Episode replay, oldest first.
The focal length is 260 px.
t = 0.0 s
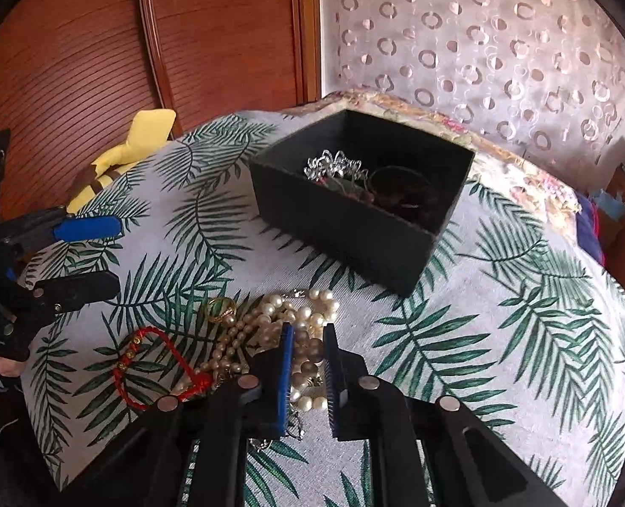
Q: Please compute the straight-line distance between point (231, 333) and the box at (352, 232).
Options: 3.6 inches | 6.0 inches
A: 3.6 inches
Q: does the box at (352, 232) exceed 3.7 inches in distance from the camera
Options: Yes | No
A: Yes
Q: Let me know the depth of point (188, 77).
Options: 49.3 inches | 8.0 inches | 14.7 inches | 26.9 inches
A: 26.9 inches
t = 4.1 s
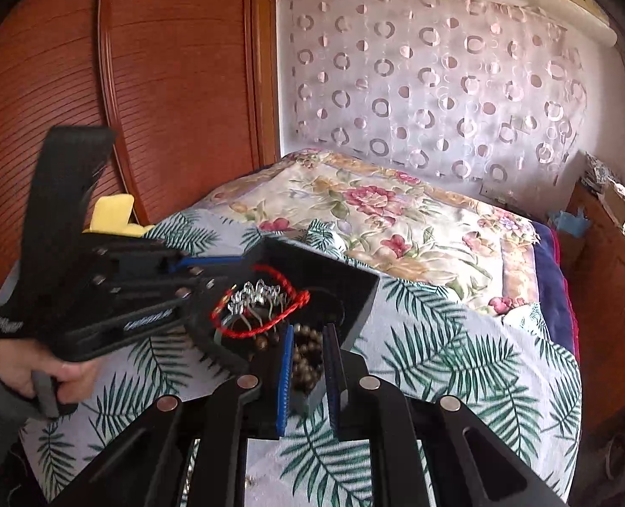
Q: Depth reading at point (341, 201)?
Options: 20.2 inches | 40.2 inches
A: 40.2 inches
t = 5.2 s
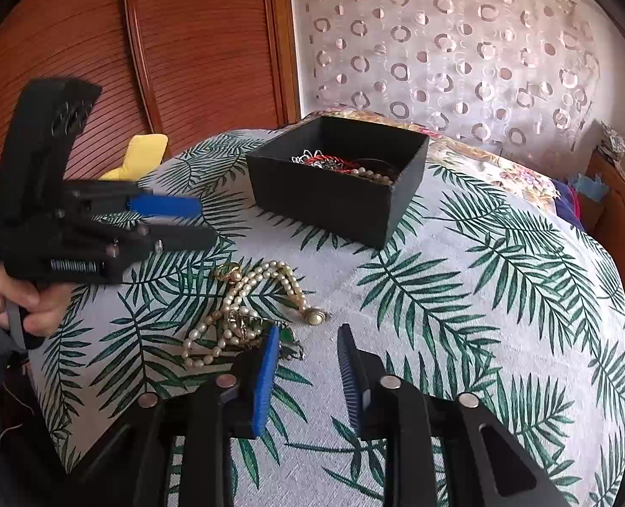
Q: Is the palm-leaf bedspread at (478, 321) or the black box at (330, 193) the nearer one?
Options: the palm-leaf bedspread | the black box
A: the palm-leaf bedspread
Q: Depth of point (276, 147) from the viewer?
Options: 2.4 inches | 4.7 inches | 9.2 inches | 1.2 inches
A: 9.2 inches
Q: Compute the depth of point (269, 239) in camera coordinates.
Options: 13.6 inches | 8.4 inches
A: 8.4 inches
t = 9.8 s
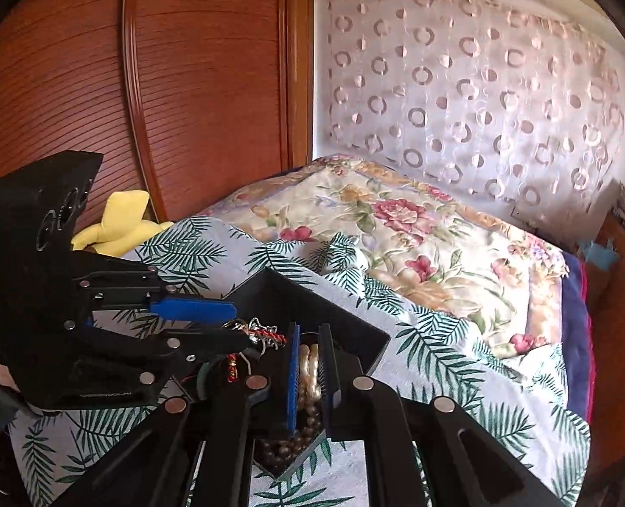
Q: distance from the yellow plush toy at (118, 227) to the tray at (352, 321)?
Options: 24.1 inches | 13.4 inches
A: 24.1 inches
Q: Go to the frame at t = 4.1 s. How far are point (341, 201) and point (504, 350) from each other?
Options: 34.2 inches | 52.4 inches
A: 34.2 inches
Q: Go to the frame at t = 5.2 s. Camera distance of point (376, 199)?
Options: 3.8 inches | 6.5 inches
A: 6.5 inches
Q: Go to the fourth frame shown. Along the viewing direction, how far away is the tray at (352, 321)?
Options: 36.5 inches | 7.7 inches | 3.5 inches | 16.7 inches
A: 7.7 inches
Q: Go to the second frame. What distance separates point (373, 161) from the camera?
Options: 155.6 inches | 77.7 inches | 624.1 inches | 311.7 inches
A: 77.7 inches
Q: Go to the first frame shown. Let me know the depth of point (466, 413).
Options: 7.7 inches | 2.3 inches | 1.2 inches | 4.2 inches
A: 2.3 inches
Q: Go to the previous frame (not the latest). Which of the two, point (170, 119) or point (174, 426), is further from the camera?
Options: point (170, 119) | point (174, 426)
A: point (170, 119)
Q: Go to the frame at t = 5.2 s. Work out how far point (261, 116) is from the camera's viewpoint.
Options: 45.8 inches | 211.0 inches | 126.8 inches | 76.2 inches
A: 45.8 inches
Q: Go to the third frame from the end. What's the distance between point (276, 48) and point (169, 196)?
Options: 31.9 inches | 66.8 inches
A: 66.8 inches
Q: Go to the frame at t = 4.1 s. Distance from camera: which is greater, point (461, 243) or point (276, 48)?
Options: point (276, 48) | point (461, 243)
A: point (276, 48)
